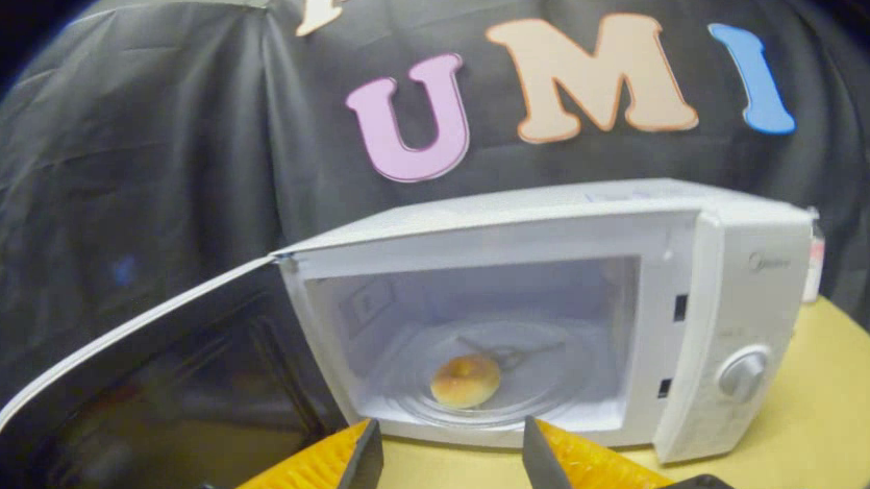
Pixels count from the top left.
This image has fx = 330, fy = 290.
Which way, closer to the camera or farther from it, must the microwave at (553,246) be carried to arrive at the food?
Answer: farther
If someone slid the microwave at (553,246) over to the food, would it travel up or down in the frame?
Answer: down
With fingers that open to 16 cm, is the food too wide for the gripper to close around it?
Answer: No.
